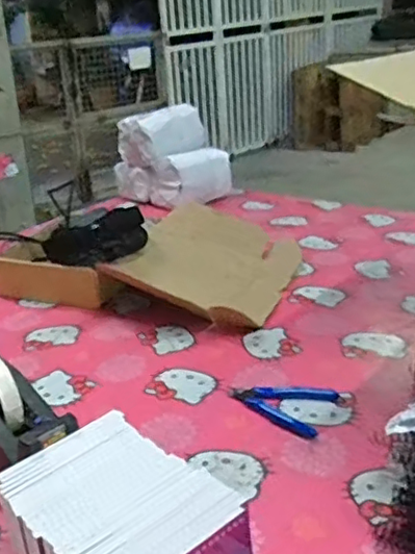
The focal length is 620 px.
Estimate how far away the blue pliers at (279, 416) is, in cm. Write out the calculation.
Opposite edges: (230, 394), (341, 400)
Physical size across the line of sight ≈ 12.7 cm
Apparent size = sqrt((341 - 230)^2 + (400 - 394)^2) = 111 px
Distance = focal length * physical size / apparent size = 620 * 12.7 / 111 = 70.9 cm
